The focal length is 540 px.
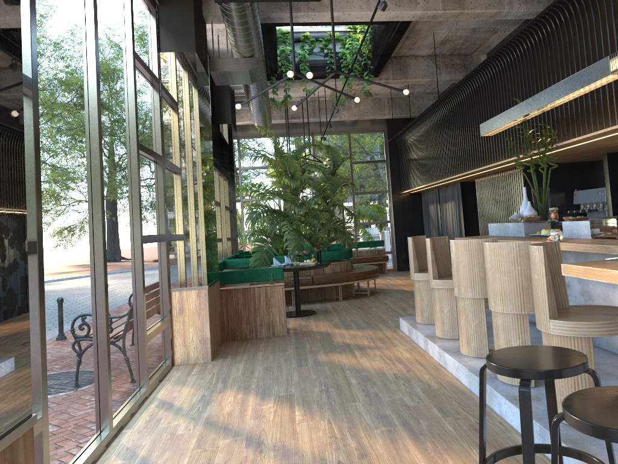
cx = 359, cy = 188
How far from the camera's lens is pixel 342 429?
11.3 ft

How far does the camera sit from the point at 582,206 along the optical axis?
7.99m

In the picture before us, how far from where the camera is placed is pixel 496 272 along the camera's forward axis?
370 centimetres

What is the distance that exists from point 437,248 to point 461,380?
161cm

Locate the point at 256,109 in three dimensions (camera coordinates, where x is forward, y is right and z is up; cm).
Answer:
(975, -188, 144)

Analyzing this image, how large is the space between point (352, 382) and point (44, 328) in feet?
8.24

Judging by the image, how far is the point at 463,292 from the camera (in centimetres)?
447

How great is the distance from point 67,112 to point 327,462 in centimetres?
258

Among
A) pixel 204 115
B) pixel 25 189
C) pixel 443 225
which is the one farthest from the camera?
pixel 443 225

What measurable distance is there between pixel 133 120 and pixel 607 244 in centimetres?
389

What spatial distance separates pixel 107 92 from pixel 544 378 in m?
3.62

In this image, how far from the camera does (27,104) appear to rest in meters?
2.68

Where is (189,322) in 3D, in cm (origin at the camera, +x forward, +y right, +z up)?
(554, -176, -138)

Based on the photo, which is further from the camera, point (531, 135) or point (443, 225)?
point (443, 225)

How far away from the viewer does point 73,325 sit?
3172 millimetres

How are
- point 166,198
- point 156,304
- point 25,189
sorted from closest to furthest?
point 25,189 < point 156,304 < point 166,198

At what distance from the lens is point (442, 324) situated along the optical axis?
5.21 meters

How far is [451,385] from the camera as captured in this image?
13.7ft

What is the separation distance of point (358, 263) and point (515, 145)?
7.03m

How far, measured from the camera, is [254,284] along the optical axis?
8965mm

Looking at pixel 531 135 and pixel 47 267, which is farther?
pixel 531 135

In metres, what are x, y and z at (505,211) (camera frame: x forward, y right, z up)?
(8.90, 2.41, -0.37)

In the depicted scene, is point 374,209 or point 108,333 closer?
point 108,333
